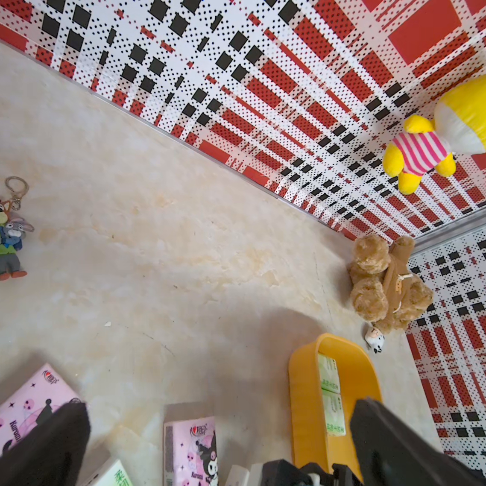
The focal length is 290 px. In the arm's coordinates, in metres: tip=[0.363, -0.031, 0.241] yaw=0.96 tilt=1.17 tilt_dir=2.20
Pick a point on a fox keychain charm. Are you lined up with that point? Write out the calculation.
Fox keychain charm: at (0, 231)
Where the gripper would land if it went straight down: (59, 442)
Offset right in the picture ≈ -0.100 m
Offset up in the picture ≈ 0.155 m
Picture right, in the arm's axes = (cos(yaw), sin(yaw)) = (cos(0.96), sin(0.96)) = (0.574, 0.819)
Picture up, in the arm's axes = (-sin(yaw), cos(yaw)) = (-0.819, 0.574)
Move = offset right · picture right + offset up · picture up = -0.100 · (0.574, 0.819) + 0.155 · (-0.819, 0.574) = (-0.184, 0.007) m
Goal = tip + move = (0.363, -0.031) + (-0.184, 0.007) = (0.179, -0.024) m
Length of the move = √((-0.184)² + 0.007²) = 0.184 m
Lined up (within 0.02 m)? 0.184 ≥ 0.02, so no
